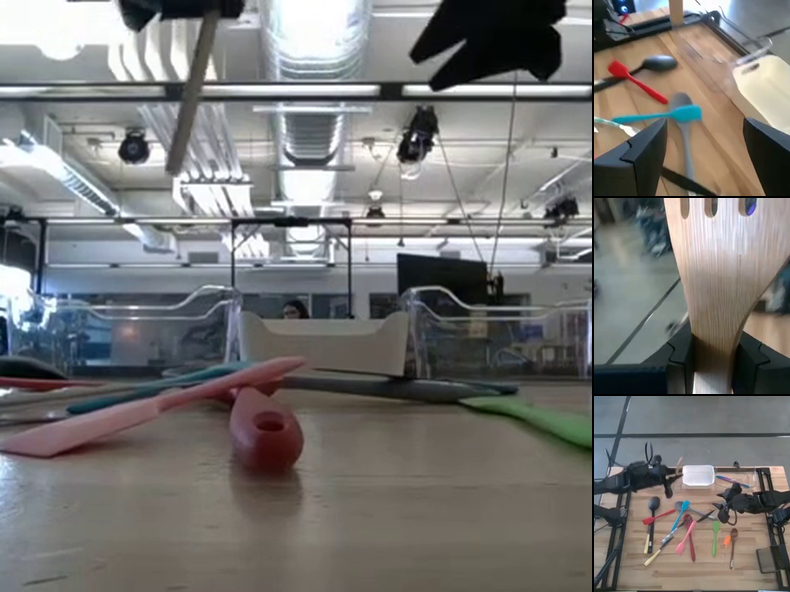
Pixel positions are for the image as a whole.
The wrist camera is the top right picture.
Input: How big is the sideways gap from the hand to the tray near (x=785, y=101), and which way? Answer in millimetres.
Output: right: 220mm
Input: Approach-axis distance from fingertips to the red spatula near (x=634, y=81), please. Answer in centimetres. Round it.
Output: 35cm
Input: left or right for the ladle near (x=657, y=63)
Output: left
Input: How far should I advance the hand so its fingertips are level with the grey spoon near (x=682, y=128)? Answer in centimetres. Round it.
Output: 23cm
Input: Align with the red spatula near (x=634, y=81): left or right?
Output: left
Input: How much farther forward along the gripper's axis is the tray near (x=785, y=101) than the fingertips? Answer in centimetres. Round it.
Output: 31cm
